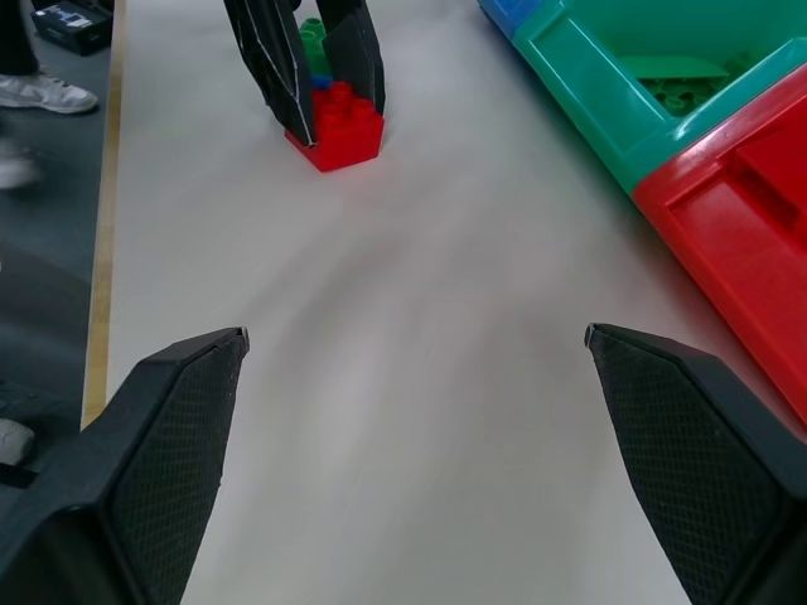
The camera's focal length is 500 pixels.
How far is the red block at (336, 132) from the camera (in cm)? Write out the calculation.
Real size ≈ 3.7 cm
Opposite edges: (310, 160), (367, 100)
Size in pixels = √((367 − 310)² + (160 − 100)²) = 83 px
Distance = focal length × real size ÷ size in pixels = 500 × 3.7 ÷ 83 = 22.3 cm
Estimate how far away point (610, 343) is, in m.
0.093
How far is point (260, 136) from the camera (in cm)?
23.7
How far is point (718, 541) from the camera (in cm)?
6.4
